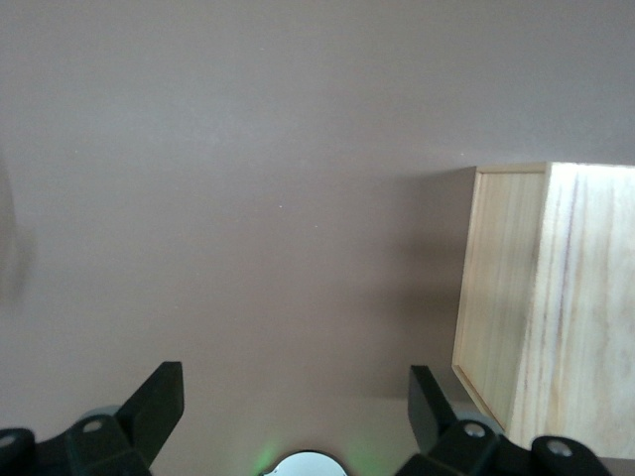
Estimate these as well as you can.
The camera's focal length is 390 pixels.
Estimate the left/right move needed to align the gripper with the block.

Around 10.5 in right.

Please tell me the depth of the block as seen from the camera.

Maybe 17.2 in.

